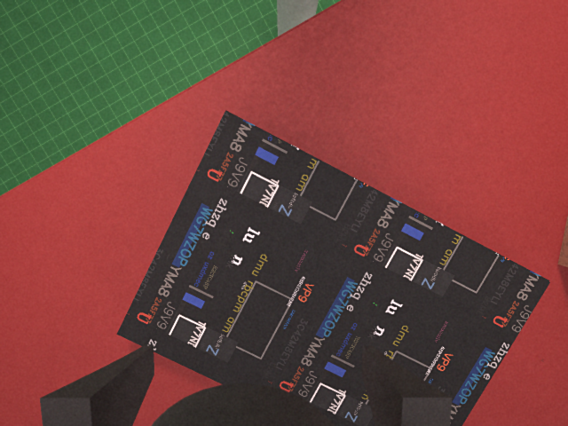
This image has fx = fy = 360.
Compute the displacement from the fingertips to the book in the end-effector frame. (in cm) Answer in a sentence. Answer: I'd say 3.5 cm right, 1.2 cm up and 6.4 cm forward.
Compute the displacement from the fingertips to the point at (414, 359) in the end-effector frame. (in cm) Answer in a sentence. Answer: I'd say 9.5 cm right, 3.8 cm down and 6.2 cm forward.
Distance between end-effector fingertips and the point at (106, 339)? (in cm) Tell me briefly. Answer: Approximately 15.1 cm.
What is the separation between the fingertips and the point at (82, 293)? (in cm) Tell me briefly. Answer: 15.8 cm from the fingertips.
